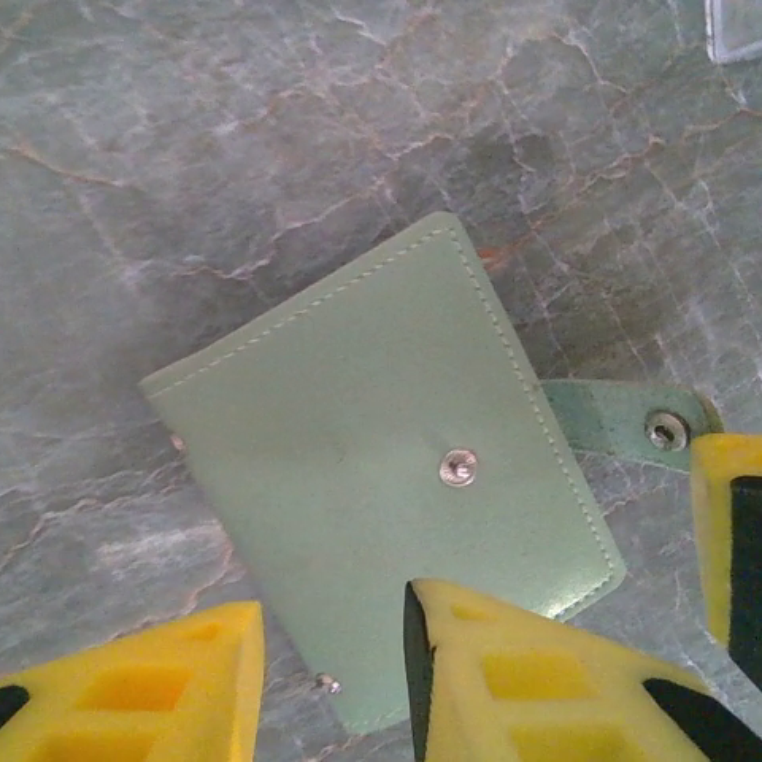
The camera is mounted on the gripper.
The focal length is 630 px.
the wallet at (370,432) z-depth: 13.9 cm
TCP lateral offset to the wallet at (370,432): Right: 0.8 cm
